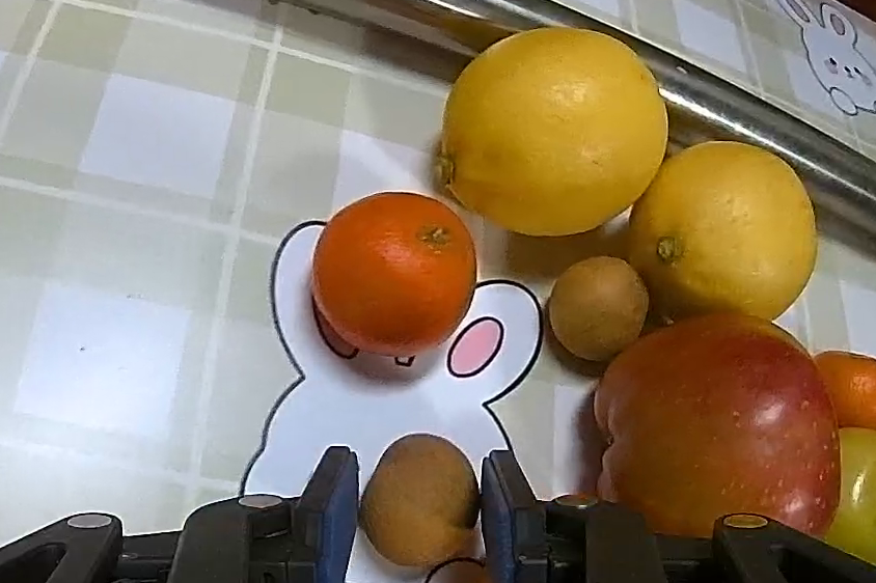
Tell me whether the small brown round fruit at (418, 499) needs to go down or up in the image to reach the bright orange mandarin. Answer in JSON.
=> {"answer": "up"}
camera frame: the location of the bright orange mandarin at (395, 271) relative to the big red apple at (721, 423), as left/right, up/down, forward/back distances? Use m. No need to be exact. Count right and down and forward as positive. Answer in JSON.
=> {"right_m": -0.07, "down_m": -0.03, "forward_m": 0.01}
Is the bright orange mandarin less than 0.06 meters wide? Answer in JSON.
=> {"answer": true}
